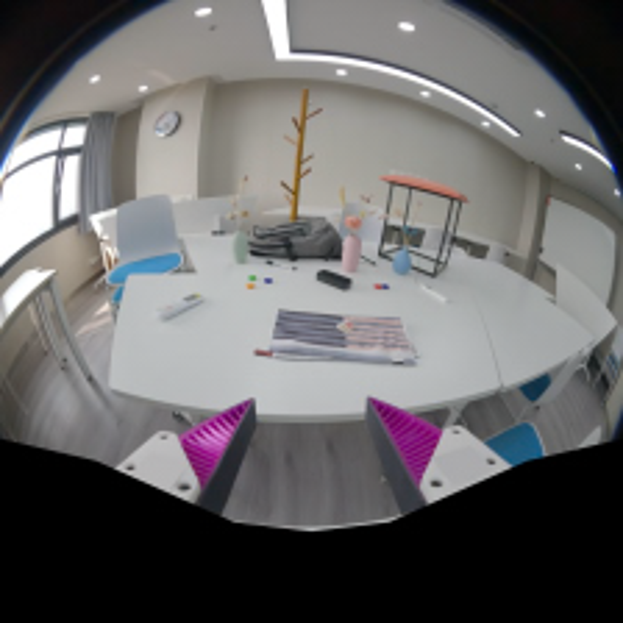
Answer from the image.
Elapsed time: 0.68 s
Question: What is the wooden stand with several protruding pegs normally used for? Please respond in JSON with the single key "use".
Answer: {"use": "hanging coats and other garments"}

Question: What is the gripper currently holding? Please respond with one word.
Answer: Nothing

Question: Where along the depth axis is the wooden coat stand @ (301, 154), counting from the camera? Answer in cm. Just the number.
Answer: 136.8

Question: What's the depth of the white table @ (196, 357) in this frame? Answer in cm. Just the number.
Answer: 49.3

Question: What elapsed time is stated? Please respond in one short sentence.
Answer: The stated elapsed time is 0.68 s.

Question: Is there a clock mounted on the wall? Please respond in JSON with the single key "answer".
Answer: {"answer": "yes"}

